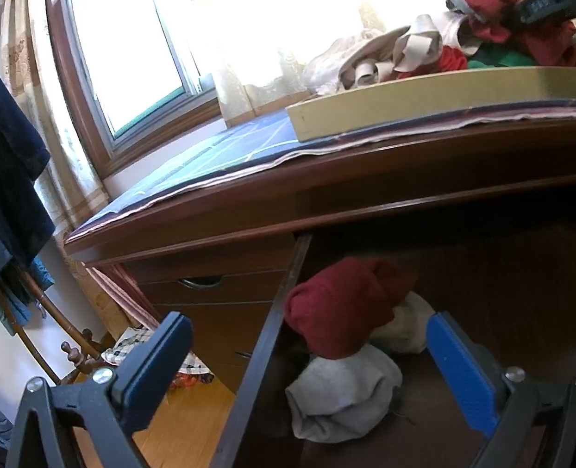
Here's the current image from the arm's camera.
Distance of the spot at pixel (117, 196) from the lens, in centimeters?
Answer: 115.4
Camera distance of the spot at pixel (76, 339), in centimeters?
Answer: 82.6
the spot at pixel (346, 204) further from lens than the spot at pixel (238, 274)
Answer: No.
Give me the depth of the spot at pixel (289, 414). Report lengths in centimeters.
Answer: 14.5
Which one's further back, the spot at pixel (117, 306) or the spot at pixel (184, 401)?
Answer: spot at pixel (117, 306)
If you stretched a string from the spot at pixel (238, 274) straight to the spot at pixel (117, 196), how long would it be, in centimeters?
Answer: 114.5
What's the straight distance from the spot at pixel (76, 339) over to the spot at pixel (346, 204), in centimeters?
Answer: 116.4
